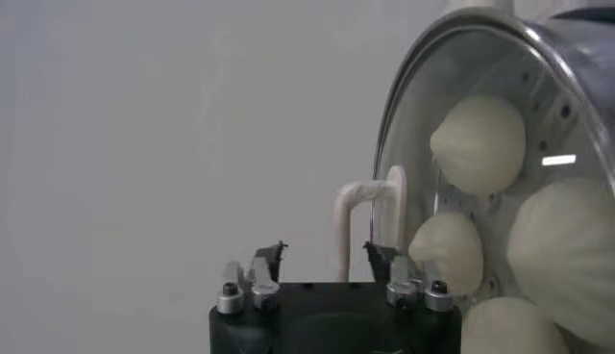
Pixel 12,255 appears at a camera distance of 45.8 cm.
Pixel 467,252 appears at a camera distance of 26.4 cm.
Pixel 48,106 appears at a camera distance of 46.9 cm.
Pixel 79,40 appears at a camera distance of 47.2 cm.
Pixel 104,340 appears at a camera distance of 46.1 cm.
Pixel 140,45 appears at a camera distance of 49.0 cm.
